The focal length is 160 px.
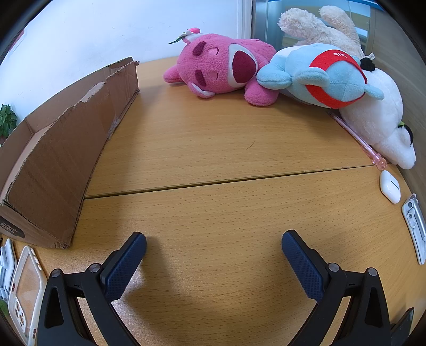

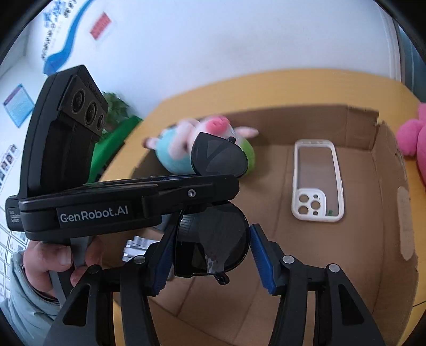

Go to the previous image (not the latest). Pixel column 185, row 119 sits 20 centimetres from the camera.
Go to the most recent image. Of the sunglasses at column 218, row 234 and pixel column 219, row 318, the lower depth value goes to the sunglasses at column 218, row 234.
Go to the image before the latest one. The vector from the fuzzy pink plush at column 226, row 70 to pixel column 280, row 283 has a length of 25 centimetres.
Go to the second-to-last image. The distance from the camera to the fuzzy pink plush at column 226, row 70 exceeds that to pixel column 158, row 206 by 6 centimetres.
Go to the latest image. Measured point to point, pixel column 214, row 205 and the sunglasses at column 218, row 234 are 2 centimetres apart.
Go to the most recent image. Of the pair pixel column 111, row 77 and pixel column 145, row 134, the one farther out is pixel column 111, row 77.
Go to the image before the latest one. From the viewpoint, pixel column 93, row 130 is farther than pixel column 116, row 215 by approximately 2 centimetres.
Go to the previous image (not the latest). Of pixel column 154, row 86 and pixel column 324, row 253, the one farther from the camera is pixel column 154, row 86.
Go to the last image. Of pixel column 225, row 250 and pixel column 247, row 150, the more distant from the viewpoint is pixel column 247, row 150.
